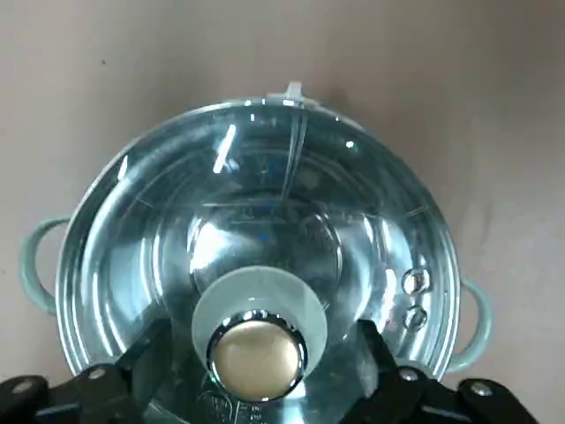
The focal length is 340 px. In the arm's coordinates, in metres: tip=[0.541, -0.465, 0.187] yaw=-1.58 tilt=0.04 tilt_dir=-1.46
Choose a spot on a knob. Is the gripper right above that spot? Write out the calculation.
Knob: at (256, 349)
Spot straight below the gripper: (265, 328)
Gap right in the image ≈ -0.003 m
Gap up in the image ≈ 0.003 m
Image right, in the arm's axes = (cos(yaw), sin(yaw)) = (cos(-1.58), sin(-1.58)) = (-0.009, -1.000)
Image up, in the arm's axes = (-sin(yaw), cos(yaw)) = (1.000, -0.009)
Move = gap right × image right + gap up × image up = -0.003 × (-0.009, -1.000) + 0.003 × (1.000, -0.009) = (0.003, 0.003) m
New position = tip + move = (0.541, -0.465) + (0.003, 0.003) = (0.544, -0.462) m
Length of the move = √(0.003² + 0.003²) = 0.004 m
Lined up (within 0.02 m)? 0.004 < 0.02, so yes
